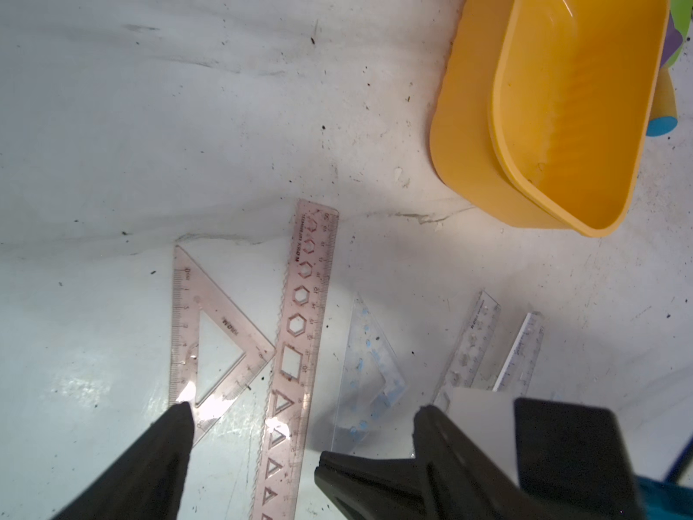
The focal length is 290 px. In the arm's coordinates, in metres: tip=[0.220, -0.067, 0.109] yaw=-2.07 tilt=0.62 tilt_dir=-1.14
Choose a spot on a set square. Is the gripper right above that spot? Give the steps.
Set square: pixel (186, 324)
Where the gripper would land: (249, 347)
Gap right in the image ≈ -0.036 m
Gap up in the image ≈ 0.016 m
Image right, in the arm's axes = (cos(yaw), sin(yaw)) = (cos(-2.07), sin(-2.07)) = (-0.479, -0.878)
Image up, in the arm's axes = (-sin(yaw), cos(yaw)) = (0.878, -0.479)
Move = gap right × image right + gap up × image up = -0.036 × (-0.479, -0.878) + 0.016 × (0.878, -0.479) = (0.031, 0.024) m
Target = tip + move = (0.220, -0.067) + (0.031, 0.024) = (0.251, -0.043) m
Distance to move = √(0.031² + 0.024²) = 0.039 m
Lined up (within 0.02 m)? 0.039 ≥ 0.02, so no
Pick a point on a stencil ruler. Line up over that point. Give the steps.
Stencil ruler: pixel (305, 315)
Where the gripper would land: (249, 347)
Gap right in the image ≈ 0.037 m
Gap up in the image ≈ 0.016 m
Image right, in the arm's axes = (cos(yaw), sin(yaw)) = (cos(-2.07), sin(-2.07)) = (-0.479, -0.878)
Image up, in the arm's axes = (-sin(yaw), cos(yaw)) = (0.878, -0.479)
Move = gap right × image right + gap up × image up = 0.037 × (-0.479, -0.878) + 0.016 × (0.878, -0.479) = (-0.004, -0.040) m
Target = tip + move = (0.220, -0.067) + (-0.004, -0.040) = (0.216, -0.107) m
Distance to move = √((-0.004)² + (-0.040)²) = 0.040 m
Already lined up (within 0.02 m)? 0.040 ≥ 0.02, so no
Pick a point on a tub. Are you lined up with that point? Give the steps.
Tub: pixel (465, 134)
Where the gripper would land: (249, 347)
Gap right in the image ≈ 0.133 m
Gap up in the image ≈ 0.126 m
Image right, in the arm's axes = (cos(yaw), sin(yaw)) = (cos(-2.07), sin(-2.07)) = (-0.479, -0.878)
Image up, in the arm's axes = (-sin(yaw), cos(yaw)) = (0.878, -0.479)
Move = gap right × image right + gap up × image up = 0.133 × (-0.479, -0.878) + 0.126 × (0.878, -0.479) = (0.047, -0.177) m
Target = tip + move = (0.220, -0.067) + (0.047, -0.177) = (0.267, -0.244) m
Distance to move = √(0.047² + (-0.177)²) = 0.183 m
Lined up (within 0.02 m)? 0.183 ≥ 0.02, so no
